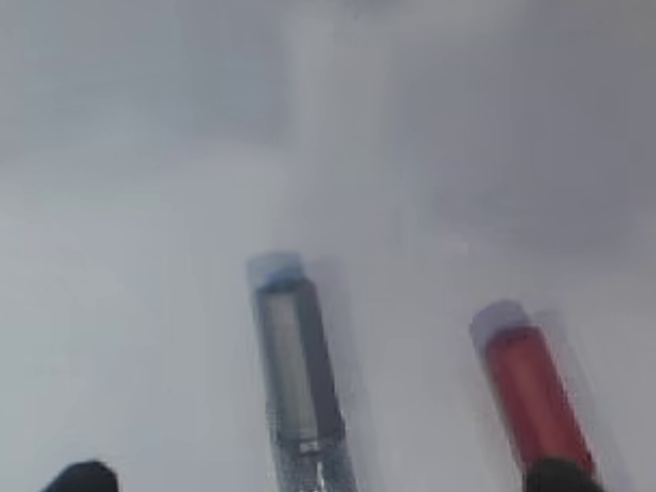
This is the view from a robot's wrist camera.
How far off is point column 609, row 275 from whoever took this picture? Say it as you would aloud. Twenty-two centimetres
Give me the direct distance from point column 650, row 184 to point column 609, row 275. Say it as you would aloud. Two centimetres
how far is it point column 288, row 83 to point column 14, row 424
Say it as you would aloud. Nine centimetres
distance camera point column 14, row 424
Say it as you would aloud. Twenty-one centimetres
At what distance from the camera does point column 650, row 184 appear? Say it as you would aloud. Twenty-two centimetres
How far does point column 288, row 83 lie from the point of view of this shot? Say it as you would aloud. Twenty-one centimetres
